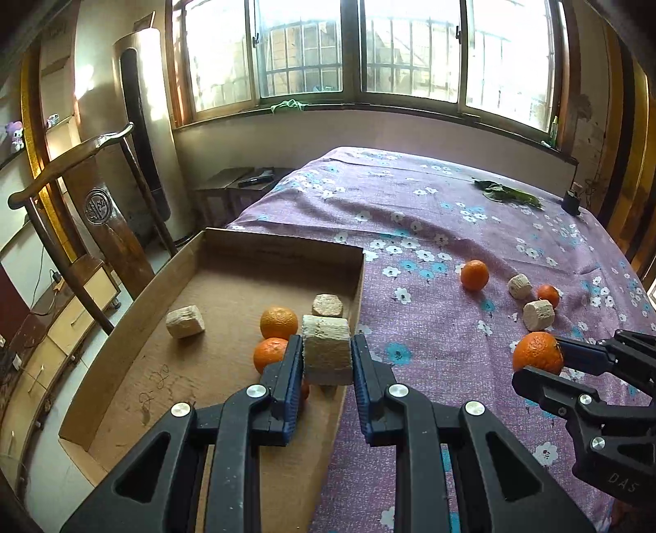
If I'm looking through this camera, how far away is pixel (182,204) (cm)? The depth is 166.2 cm.
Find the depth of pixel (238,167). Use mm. 1562 mm or so.
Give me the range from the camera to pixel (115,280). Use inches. Around 47.2 in.
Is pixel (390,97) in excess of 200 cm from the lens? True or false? False
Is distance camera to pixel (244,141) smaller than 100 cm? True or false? False
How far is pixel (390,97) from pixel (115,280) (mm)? roughly 2020 mm
